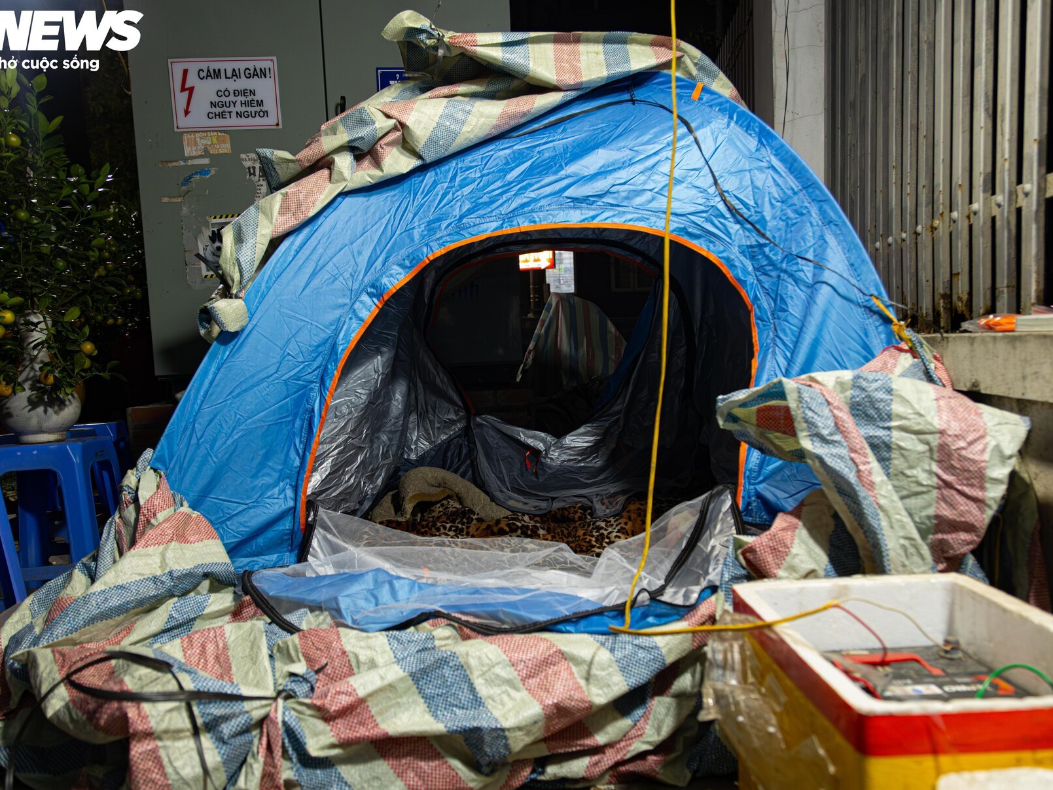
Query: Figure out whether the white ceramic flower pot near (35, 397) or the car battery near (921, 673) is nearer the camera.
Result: The car battery is nearer.
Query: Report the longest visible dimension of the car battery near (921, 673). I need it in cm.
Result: Around 26 cm long.
